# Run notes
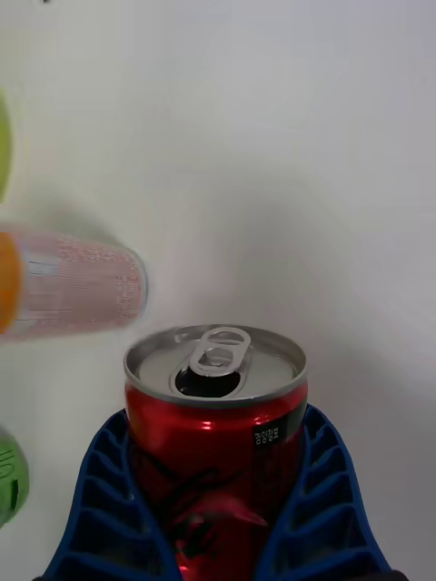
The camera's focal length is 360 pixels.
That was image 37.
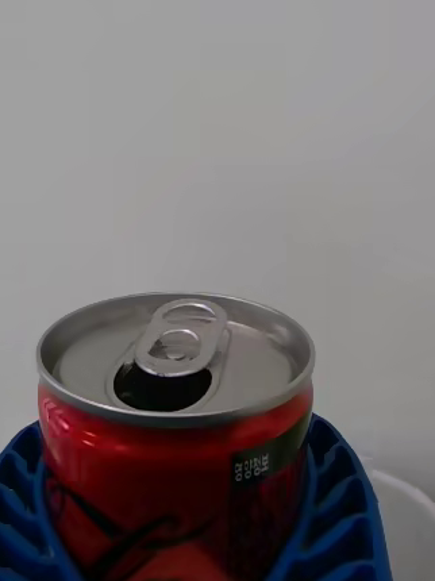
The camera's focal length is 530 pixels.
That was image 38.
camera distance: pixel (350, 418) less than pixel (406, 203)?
no
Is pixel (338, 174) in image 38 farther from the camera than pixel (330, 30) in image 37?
yes
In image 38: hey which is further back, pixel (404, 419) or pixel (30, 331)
pixel (30, 331)
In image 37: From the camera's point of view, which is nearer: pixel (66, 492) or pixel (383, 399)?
pixel (383, 399)
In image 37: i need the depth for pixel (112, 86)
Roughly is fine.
~9 in
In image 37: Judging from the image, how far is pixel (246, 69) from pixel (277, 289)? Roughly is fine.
~5 in
